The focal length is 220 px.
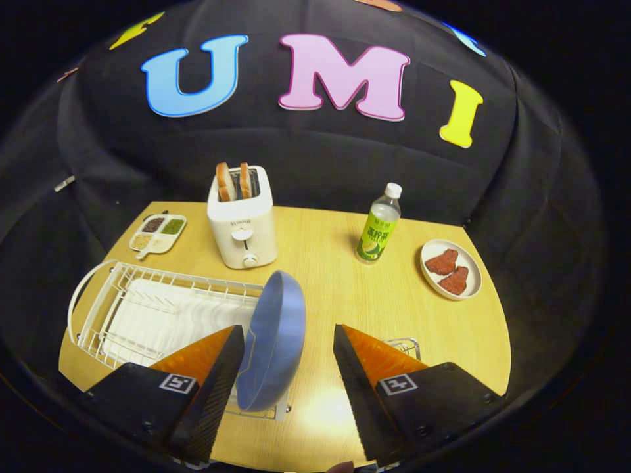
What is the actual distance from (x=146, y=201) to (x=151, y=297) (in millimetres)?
522

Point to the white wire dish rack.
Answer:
(157, 315)

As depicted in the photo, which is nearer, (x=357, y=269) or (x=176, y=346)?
(x=176, y=346)

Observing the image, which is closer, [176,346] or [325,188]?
[176,346]

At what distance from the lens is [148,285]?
0.343 metres

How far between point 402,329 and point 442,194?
0.613 m

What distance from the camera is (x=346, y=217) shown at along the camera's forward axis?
60.7 cm

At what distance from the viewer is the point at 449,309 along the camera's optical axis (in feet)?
1.285

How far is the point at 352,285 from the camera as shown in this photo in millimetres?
431

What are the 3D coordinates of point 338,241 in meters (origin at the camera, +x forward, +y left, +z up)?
(0.527, -0.058, -0.014)

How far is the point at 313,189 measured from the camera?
66.1 centimetres

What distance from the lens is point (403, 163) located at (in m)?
0.607

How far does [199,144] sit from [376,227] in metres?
0.540

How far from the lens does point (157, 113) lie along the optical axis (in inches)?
15.18

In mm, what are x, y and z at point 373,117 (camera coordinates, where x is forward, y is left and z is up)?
(491, -166, 375)

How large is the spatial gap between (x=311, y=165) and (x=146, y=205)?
2.092 ft

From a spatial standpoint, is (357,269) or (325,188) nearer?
(357,269)

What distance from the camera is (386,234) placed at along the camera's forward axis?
0.414 m
